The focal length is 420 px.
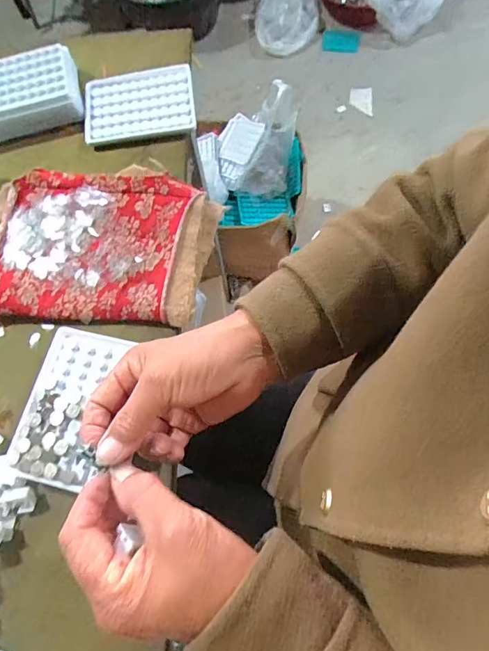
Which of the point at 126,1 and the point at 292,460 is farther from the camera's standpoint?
the point at 126,1

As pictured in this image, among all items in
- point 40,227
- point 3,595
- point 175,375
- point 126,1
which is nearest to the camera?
point 175,375

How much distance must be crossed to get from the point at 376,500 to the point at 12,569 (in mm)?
315

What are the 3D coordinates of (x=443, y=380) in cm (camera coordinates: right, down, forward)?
(8.9, 2.5, 18.9)

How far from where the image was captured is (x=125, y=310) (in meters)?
0.405

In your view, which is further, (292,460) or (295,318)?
(292,460)

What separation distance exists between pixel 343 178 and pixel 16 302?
134.5 centimetres

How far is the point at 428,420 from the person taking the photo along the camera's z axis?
192 millimetres

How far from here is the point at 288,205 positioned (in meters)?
1.007

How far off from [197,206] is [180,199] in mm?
19

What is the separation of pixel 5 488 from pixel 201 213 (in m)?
0.311

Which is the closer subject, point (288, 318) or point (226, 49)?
point (288, 318)

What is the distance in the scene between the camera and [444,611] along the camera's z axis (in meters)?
0.190

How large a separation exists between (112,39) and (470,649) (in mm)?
1976

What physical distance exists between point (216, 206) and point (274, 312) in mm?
224

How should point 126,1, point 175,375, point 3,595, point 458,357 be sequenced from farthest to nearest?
point 126,1 > point 3,595 > point 175,375 > point 458,357

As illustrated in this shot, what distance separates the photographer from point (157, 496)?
0.770 feet

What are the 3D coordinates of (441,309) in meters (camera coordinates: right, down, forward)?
(0.090, -0.007, 0.192)

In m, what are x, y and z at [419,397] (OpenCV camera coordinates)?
(0.082, 0.034, 0.196)

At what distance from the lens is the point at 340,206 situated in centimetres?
130.1

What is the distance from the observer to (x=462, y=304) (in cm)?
18.5

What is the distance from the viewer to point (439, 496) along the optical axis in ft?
0.606

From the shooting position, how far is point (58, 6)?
1556 mm
